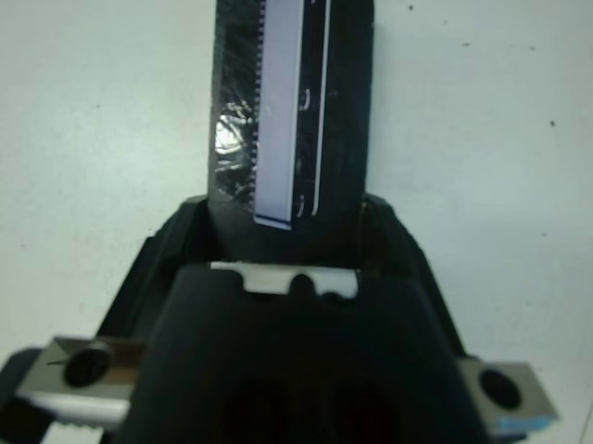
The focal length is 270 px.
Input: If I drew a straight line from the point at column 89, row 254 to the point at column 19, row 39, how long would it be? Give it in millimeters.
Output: Looks like 102mm.
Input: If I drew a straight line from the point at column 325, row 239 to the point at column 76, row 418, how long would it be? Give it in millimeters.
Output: Looks like 87mm.
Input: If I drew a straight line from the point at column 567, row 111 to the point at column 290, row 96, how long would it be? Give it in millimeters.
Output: Looks like 151mm.
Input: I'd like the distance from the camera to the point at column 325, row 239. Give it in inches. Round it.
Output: It's about 4in away.
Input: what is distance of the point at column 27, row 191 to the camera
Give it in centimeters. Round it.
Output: The point at column 27, row 191 sits about 12cm away.
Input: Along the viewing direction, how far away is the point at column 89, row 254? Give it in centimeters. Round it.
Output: Roughly 12cm from the viewpoint.
